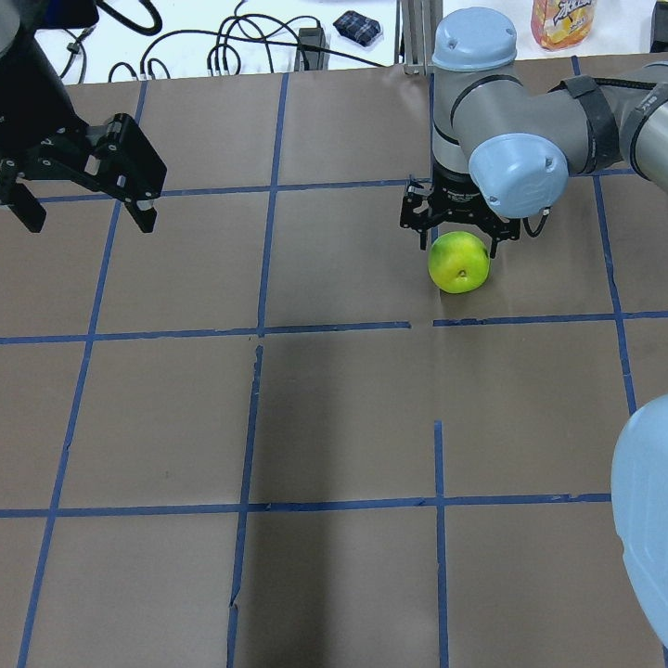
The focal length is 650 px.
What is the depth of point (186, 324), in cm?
90.4
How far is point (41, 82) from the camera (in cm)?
39.3
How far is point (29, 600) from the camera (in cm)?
76.6
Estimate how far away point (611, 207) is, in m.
0.946
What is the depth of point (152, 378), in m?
0.872
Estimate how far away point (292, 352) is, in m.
0.878
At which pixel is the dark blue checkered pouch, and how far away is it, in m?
(359, 30), 1.207 m
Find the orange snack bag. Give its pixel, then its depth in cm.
(556, 24), 114.7 cm
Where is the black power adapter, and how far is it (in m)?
(665, 14), 1.174 m
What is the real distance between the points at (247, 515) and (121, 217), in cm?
50.6
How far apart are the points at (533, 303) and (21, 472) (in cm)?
70.3
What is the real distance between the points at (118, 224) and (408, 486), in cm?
59.5
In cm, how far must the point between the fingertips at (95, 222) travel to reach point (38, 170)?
7.5
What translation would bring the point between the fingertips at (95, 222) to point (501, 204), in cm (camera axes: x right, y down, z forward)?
33.3, -2.2, 3.8
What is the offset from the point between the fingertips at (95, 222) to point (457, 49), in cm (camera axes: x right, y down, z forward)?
29.6, -16.1, 5.0
